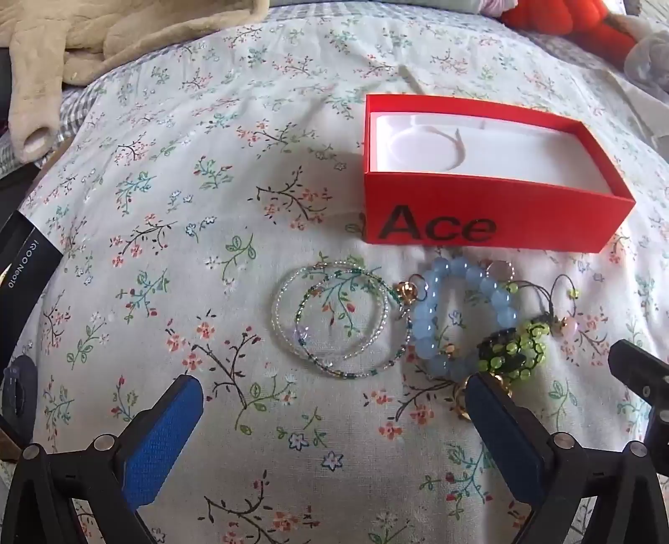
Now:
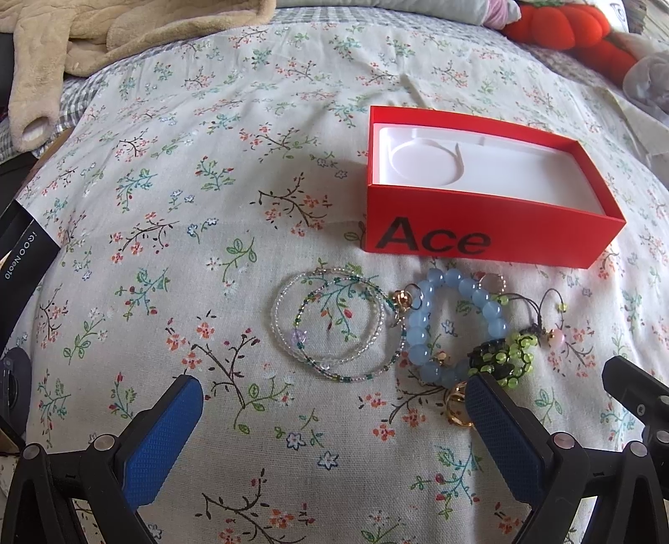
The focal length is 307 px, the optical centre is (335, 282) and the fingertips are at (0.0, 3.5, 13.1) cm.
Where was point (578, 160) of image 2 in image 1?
[583, 140]
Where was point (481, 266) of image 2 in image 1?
[488, 254]
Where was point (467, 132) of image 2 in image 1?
[467, 116]
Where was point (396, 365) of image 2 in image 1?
[402, 359]
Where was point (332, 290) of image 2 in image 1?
[333, 284]
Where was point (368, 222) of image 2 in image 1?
[368, 212]
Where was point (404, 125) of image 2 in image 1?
[402, 112]
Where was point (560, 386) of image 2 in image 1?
[574, 376]
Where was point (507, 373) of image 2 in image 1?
[519, 364]
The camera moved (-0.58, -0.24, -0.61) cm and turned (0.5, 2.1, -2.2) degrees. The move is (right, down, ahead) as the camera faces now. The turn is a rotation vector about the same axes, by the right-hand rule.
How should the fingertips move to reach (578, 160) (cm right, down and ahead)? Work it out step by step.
In image 1: (583, 140)
Lens distortion: too large to triangulate
Depth by eye ~ 17.8 cm
Right of the camera ~ 20.0 cm
Down from the camera ~ -10.0 cm
Offset = (right, down, depth) - fingertips = (20.0, -10.0, 17.8) - (0.0, 3.5, 13.1) = (20.0, -13.5, 4.7) cm
Between the fingers? no
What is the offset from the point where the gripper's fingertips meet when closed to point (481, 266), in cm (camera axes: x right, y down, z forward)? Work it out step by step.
In image 1: (488, 254)
Lens distortion: too large to triangulate
Depth by eye ~ 18.8 cm
Right of the camera ~ 9.7 cm
Down from the camera ~ -1.0 cm
Offset = (right, down, depth) - fingertips = (9.7, -1.0, 18.8) - (0.0, 3.5, 13.1) = (9.7, -4.5, 5.7) cm
Between the fingers? no
